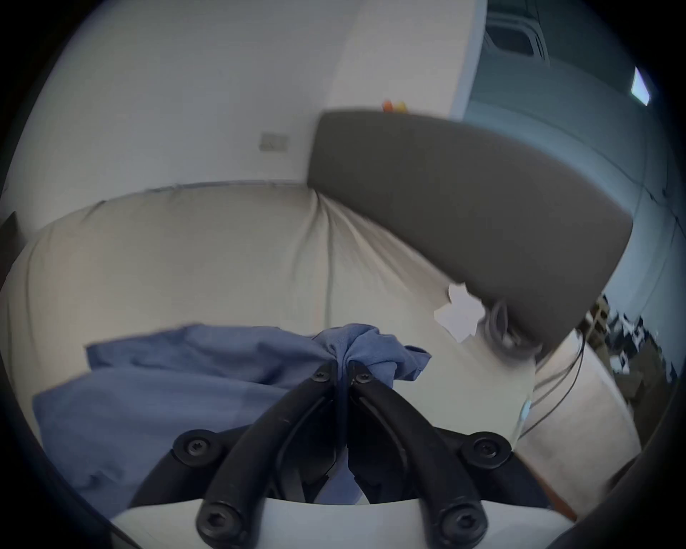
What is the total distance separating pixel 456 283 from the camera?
0.578 meters

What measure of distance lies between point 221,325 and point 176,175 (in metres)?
1.031

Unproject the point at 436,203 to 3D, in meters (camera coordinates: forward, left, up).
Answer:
(0.580, -0.298, 0.228)

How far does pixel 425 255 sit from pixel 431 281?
133 millimetres

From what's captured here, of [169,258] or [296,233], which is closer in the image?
[169,258]

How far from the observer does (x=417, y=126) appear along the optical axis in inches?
21.82

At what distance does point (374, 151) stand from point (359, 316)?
2.262 ft

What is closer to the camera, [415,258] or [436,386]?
[436,386]

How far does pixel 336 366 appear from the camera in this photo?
0.103 metres

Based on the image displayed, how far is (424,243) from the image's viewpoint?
650mm

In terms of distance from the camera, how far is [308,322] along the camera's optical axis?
0.342m

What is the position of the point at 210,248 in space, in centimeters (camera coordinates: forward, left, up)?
(43.7, 33.2, 6.7)

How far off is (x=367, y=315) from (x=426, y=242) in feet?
1.286

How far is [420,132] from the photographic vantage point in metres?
0.551

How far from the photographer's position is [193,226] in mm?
495

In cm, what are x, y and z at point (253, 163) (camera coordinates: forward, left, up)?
(98.9, 51.7, 64.9)

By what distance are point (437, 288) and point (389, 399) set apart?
52.6cm

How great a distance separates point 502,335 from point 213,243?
80.7 cm

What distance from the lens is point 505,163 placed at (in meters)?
0.376

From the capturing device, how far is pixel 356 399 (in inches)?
3.08

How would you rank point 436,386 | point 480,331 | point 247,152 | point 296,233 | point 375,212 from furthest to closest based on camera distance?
point 247,152 > point 375,212 > point 296,233 > point 480,331 > point 436,386

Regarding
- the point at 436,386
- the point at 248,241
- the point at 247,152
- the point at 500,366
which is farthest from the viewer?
the point at 247,152
